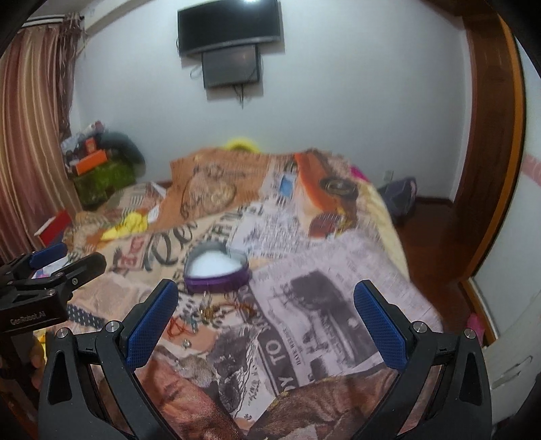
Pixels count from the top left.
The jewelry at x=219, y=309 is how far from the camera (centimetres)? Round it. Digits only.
26

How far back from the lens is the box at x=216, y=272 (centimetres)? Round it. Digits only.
30

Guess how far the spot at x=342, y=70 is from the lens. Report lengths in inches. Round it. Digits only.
43

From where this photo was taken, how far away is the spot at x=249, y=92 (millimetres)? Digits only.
1268

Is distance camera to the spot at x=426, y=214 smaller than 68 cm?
No

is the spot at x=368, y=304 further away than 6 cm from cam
Yes

